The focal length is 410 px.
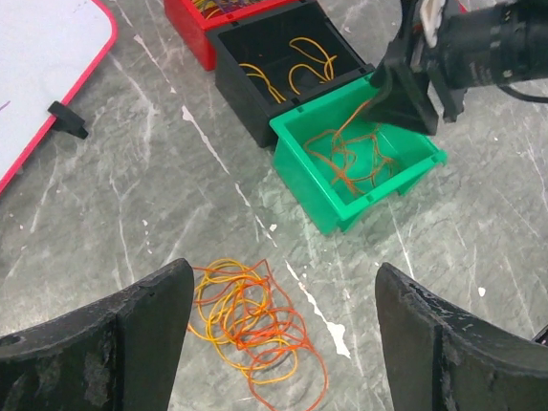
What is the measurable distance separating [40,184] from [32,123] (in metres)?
0.060

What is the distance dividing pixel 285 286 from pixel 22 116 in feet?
0.959

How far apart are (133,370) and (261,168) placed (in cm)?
37.6

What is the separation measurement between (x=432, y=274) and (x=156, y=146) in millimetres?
332

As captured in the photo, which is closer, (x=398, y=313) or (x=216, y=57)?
(x=398, y=313)

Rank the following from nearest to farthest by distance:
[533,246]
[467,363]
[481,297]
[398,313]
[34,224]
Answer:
[467,363]
[398,313]
[34,224]
[481,297]
[533,246]

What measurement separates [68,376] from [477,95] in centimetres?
61.6

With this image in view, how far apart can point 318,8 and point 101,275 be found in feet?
1.243

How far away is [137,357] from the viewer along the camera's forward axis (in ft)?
0.327

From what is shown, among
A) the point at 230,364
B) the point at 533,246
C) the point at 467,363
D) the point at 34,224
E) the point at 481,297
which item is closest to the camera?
the point at 467,363

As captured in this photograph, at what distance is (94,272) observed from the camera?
0.393 meters

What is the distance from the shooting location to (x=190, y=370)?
0.370 meters

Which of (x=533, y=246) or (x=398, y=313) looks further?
(x=533, y=246)

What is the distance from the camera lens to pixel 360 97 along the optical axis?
452 mm

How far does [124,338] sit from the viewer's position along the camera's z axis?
92mm

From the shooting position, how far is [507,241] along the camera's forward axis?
474 mm

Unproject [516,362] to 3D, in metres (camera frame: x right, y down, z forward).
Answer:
(0.038, 0.024, 0.060)

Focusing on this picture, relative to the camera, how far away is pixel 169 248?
0.412 m

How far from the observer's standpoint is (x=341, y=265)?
0.432 metres

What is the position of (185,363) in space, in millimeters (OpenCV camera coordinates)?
(-80, 143, 372)

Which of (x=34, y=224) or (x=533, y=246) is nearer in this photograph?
(x=34, y=224)

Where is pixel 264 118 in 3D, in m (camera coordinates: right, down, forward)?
(-0.009, -0.085, 0.408)

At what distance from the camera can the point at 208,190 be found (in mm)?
444
